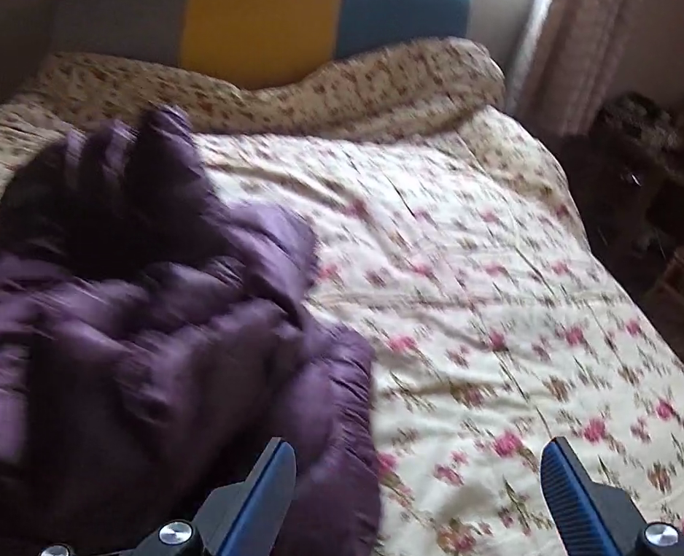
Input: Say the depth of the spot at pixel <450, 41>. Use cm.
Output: The camera is 109.9 centimetres from the spot at pixel <450, 41>.
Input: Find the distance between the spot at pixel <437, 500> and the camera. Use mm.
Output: About 253 millimetres from the camera.
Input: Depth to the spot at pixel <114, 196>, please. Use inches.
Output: Maybe 8.6 inches.
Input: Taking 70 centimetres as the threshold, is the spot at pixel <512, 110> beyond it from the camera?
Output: Yep.
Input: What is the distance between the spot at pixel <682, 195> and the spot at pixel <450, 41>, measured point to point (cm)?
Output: It comes to 109.1 centimetres.
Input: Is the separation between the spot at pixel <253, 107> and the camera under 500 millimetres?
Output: Nope.
